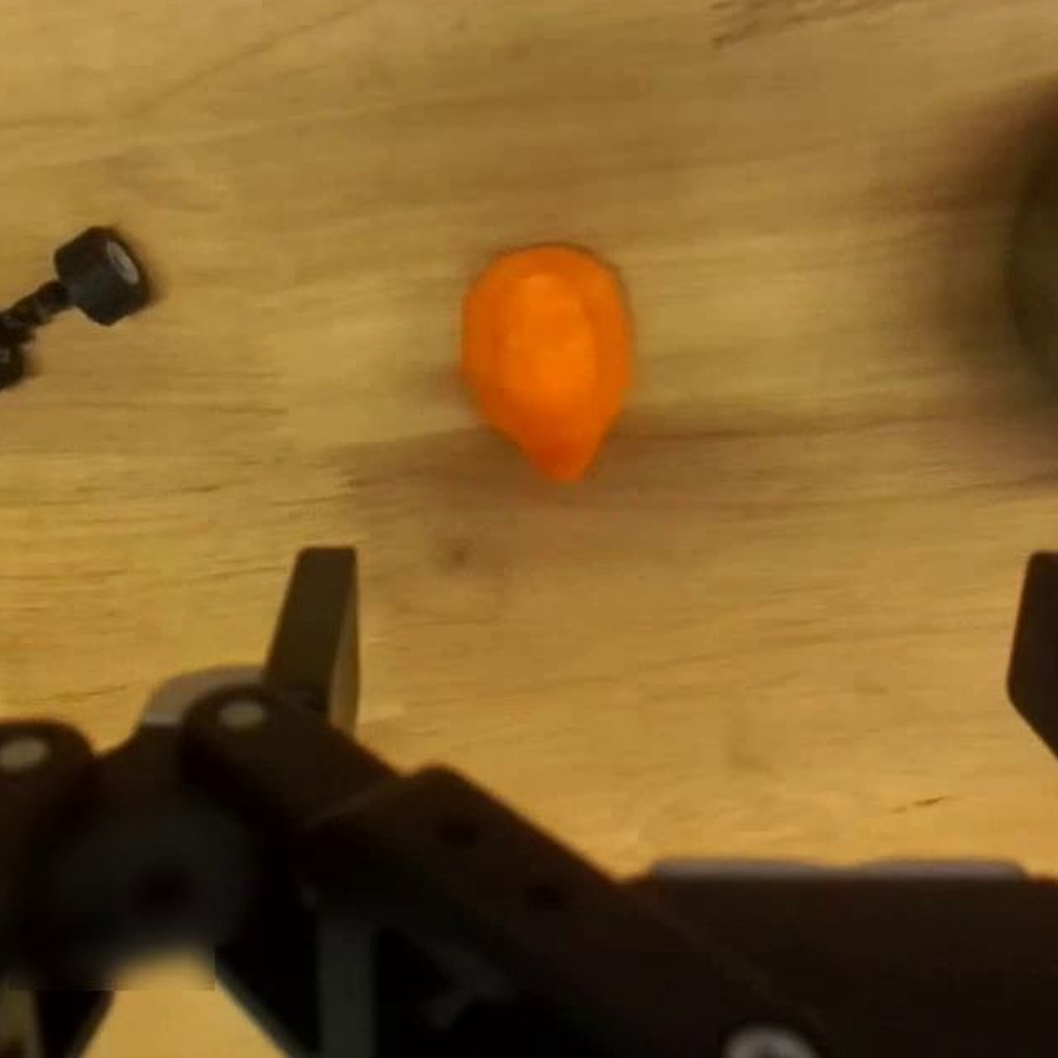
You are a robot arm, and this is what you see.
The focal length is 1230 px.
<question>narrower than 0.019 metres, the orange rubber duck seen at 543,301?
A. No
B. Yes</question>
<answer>A. No</answer>
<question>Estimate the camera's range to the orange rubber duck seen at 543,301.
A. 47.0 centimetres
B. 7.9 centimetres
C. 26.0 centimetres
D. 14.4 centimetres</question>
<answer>C. 26.0 centimetres</answer>
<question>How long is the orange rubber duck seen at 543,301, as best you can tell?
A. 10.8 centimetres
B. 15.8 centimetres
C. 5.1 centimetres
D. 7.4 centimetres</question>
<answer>C. 5.1 centimetres</answer>
